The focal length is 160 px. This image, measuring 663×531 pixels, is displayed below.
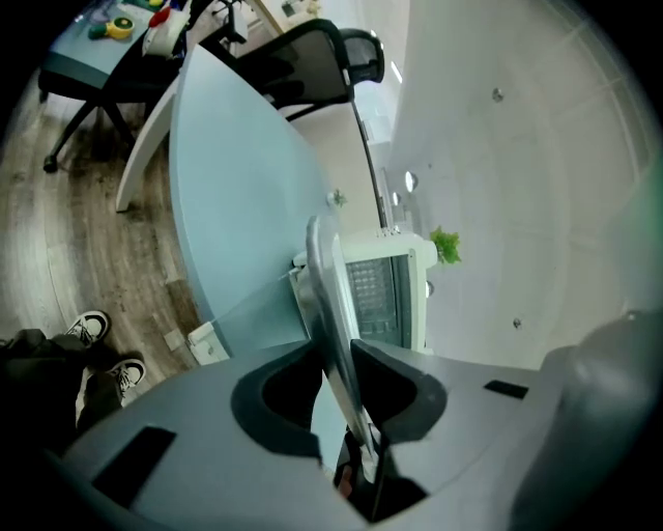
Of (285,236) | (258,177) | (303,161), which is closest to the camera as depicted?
(258,177)

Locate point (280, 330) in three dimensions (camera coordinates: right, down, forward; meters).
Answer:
(-0.097, 0.120, 0.264)

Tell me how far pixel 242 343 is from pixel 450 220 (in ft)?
16.058

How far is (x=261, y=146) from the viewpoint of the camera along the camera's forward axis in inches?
10.70

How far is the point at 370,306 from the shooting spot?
0.578 metres

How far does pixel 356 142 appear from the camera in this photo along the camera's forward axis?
2.400 ft

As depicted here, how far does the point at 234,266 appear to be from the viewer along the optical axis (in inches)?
7.63

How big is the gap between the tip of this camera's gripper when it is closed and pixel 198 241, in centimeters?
18.5

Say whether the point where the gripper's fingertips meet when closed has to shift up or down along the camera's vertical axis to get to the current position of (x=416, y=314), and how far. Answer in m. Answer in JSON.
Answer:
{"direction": "down", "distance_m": 0.048}

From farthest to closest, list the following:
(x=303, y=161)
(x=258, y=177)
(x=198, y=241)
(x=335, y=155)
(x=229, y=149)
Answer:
(x=335, y=155), (x=303, y=161), (x=258, y=177), (x=229, y=149), (x=198, y=241)

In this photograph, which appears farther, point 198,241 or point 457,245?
point 457,245

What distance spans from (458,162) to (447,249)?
4.030 m

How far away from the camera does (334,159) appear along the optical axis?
0.782 metres

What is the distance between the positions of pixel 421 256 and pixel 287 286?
0.850 feet

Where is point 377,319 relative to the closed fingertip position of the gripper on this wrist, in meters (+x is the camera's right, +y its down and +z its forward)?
(0.160, 0.160, 0.461)

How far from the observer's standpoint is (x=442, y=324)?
391.4 centimetres

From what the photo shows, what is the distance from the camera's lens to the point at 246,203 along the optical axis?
0.738ft

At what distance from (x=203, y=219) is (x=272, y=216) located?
15.1cm

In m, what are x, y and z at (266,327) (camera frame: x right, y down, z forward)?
(-0.109, 0.102, 0.234)

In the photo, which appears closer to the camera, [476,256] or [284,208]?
[284,208]

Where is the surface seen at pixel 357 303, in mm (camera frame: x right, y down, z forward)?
(92, 148, 581)

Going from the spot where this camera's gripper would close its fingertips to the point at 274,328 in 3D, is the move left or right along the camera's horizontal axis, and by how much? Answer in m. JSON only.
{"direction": "left", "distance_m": 0.111}

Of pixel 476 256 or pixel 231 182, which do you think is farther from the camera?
pixel 476 256

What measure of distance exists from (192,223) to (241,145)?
18.4cm

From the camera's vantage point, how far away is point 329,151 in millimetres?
775

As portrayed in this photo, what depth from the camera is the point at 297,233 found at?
38.7 centimetres

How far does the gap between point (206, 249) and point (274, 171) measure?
0.250m
